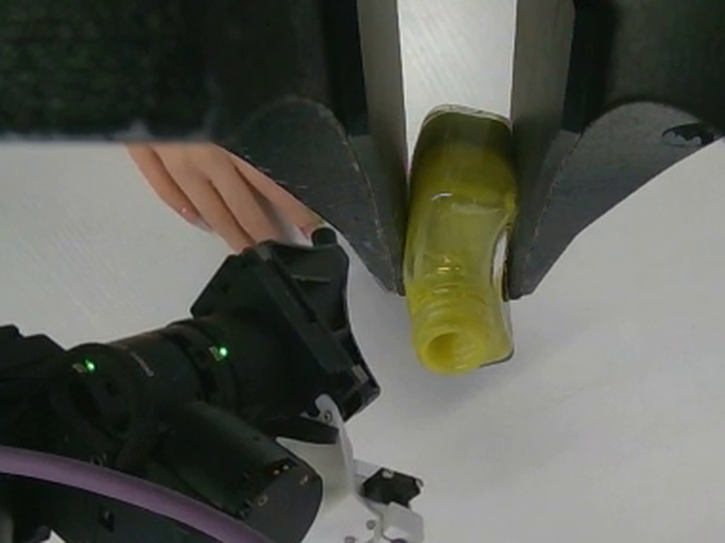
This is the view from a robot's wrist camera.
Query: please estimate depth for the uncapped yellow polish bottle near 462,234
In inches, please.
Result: Approx. 4.7 in
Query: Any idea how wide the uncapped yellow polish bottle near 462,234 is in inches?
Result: Approx. 0.7 in
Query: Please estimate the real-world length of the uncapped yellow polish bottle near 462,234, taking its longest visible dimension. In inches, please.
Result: Approx. 1.8 in
